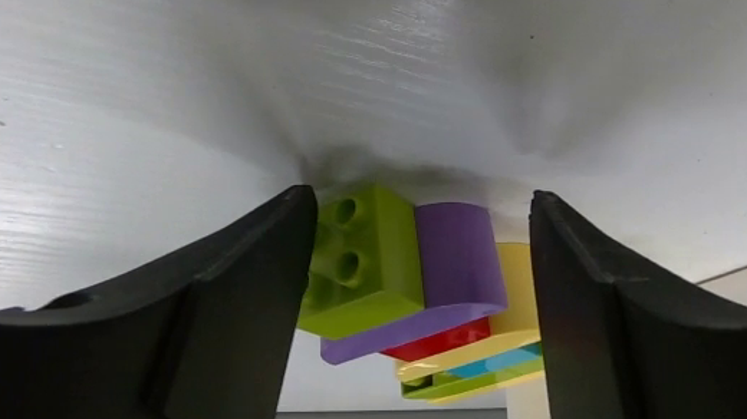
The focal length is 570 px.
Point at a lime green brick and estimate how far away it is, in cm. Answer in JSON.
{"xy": [367, 270], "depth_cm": 14.2}
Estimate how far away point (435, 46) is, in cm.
11.9
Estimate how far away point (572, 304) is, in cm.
9.3
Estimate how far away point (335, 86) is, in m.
0.125
